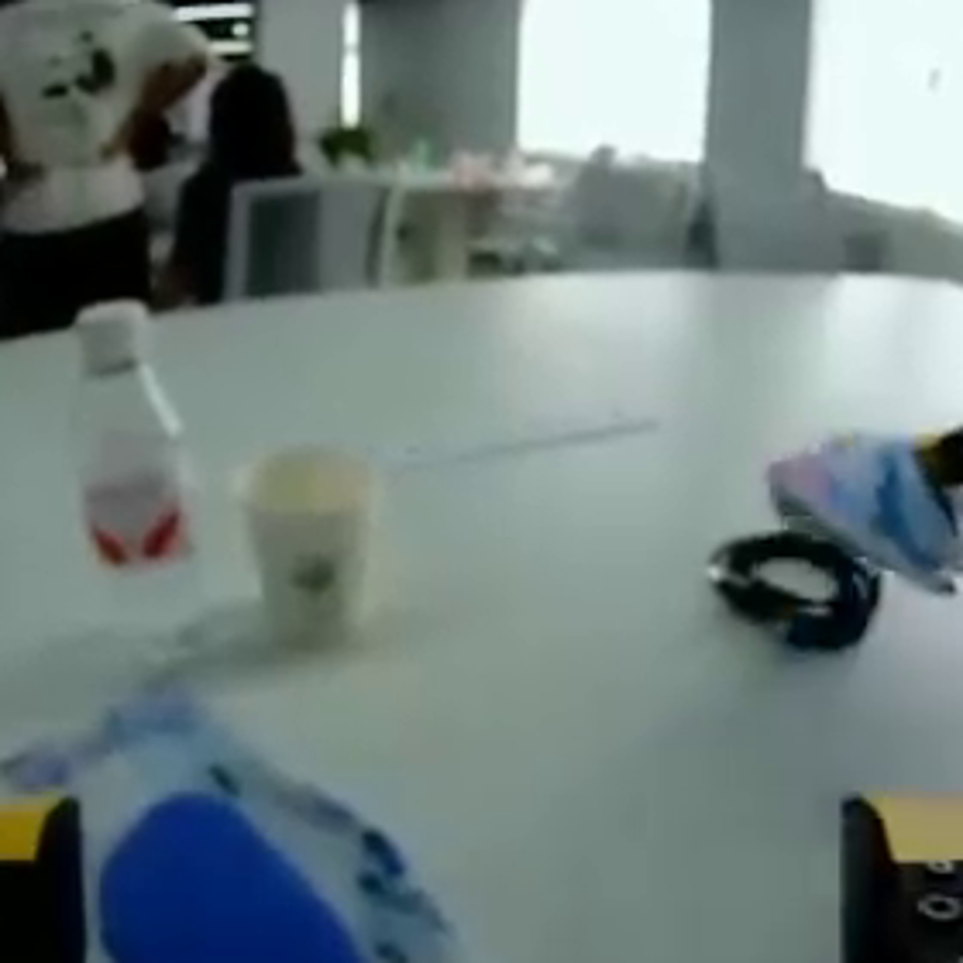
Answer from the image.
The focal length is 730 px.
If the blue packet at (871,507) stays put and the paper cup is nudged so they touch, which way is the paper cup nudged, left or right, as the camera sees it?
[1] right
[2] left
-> 1
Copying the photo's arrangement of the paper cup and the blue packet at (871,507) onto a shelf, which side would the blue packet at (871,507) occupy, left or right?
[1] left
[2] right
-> 2
